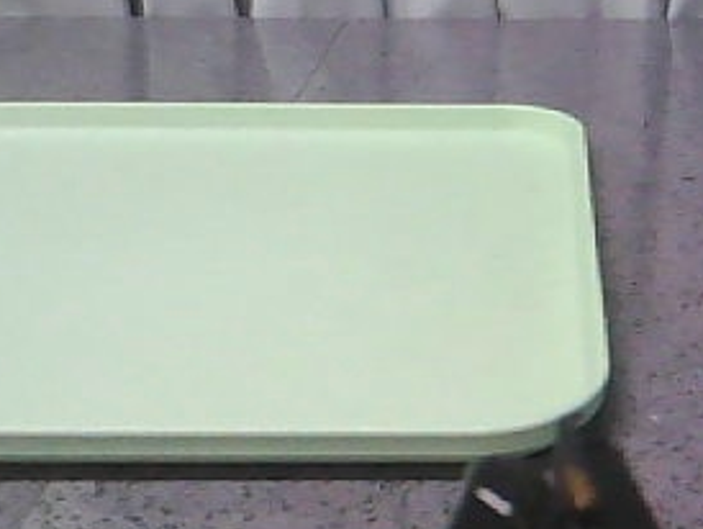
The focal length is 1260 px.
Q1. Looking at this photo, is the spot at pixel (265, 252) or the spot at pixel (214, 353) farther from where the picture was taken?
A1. The spot at pixel (265, 252) lies farther out.

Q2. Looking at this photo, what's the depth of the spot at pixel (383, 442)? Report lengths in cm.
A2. I'd estimate 30.3 centimeters.

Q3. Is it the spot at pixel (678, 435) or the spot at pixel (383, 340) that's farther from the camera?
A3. The spot at pixel (383, 340) is the farther one.

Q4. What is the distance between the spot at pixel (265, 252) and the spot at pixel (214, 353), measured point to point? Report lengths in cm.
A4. Somewhere around 6.9 centimeters.

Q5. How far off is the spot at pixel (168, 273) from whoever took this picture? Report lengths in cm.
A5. The depth is 41.9 centimeters.

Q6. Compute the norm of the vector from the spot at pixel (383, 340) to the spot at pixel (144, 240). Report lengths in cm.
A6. Somewhere around 11.4 centimeters.

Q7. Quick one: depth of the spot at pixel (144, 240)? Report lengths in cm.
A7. 44.4 centimeters, roughly.

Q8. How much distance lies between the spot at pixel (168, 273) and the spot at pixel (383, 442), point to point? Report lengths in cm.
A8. I get 13.9 centimeters.

